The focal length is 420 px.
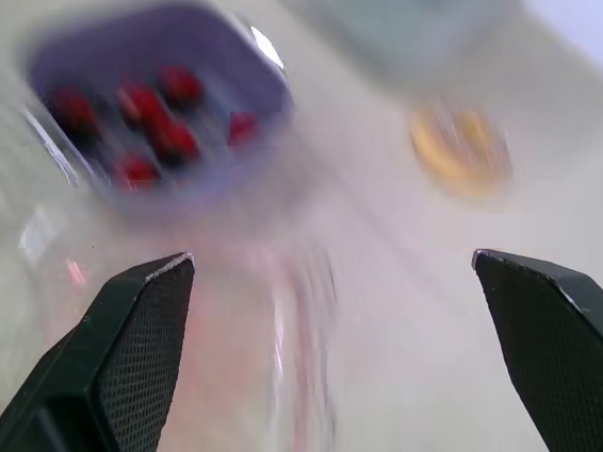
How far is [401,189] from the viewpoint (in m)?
0.361

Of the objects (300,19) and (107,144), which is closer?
(107,144)

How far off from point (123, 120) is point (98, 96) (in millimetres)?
28

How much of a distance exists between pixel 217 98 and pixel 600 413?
33.4cm

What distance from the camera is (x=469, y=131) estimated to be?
393 millimetres

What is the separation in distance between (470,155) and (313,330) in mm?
208

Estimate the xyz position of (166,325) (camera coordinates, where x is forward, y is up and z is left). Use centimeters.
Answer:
(8.1, -2.0, 2.6)

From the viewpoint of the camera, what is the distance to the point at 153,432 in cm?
7.2

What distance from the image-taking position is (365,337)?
288 millimetres

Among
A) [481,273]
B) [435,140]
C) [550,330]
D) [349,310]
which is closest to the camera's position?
[550,330]

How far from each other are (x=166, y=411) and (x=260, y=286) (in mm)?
209

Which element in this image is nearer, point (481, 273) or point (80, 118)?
point (481, 273)

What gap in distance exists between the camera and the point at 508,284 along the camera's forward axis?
88mm

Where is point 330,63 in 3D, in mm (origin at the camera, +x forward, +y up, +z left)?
(403, 157, -28)

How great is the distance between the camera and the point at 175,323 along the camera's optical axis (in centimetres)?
8.7

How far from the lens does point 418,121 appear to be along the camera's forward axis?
401 mm

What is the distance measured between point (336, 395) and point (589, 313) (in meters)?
0.219

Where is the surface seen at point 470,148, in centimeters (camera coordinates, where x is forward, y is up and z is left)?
(36.8, 6.9, -14.9)

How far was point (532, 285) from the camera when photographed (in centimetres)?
7.9

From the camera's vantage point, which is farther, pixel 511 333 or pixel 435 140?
pixel 435 140

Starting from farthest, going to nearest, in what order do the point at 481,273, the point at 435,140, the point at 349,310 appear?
the point at 435,140
the point at 349,310
the point at 481,273

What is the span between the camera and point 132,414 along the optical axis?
64 millimetres

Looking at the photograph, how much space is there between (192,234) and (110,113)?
115 millimetres
